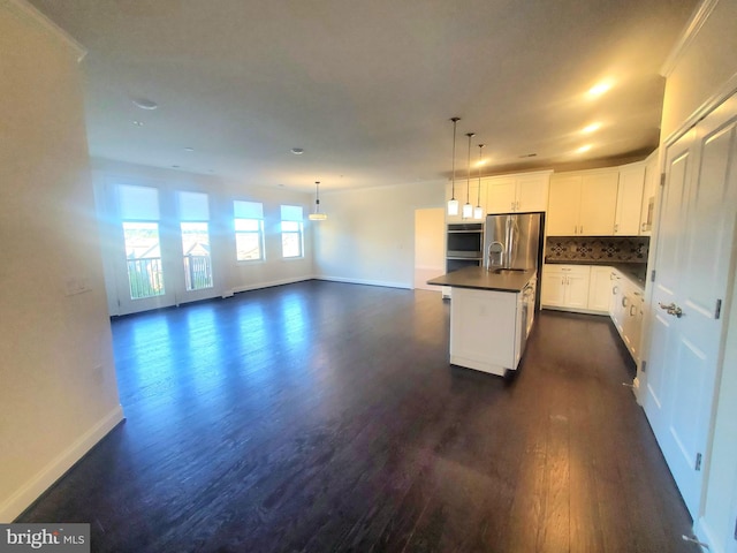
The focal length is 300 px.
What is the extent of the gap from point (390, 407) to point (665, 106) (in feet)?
10.6

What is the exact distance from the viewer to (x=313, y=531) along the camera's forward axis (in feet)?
4.78

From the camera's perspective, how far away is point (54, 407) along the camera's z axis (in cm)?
180

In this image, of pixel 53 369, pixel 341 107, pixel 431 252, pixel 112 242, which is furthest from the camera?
pixel 431 252

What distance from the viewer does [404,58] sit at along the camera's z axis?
2.14 metres

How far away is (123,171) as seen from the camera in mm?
5227

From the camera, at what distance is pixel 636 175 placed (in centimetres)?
452

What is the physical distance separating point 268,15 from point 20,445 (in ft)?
8.96

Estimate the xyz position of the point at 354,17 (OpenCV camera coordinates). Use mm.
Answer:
(-85, -1520, 1757)

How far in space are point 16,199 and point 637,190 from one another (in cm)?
671

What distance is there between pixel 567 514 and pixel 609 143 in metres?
4.76

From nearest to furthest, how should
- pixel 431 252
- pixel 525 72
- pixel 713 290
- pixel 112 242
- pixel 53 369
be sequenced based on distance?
pixel 713 290 < pixel 53 369 < pixel 525 72 < pixel 112 242 < pixel 431 252

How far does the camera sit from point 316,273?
31.2 ft

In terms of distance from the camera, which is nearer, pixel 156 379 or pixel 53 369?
pixel 53 369

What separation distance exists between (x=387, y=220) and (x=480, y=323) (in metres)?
5.18

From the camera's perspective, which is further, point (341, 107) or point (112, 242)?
point (112, 242)

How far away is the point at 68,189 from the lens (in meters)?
1.96

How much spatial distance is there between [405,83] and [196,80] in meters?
1.70

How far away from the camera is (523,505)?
1.58 meters

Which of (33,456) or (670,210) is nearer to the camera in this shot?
(33,456)

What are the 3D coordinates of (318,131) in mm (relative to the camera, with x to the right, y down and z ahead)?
(-606, -1748, 3615)

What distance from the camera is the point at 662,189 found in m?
2.26

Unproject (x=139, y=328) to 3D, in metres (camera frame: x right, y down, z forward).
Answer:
(-3.58, 0.82, 4.68)
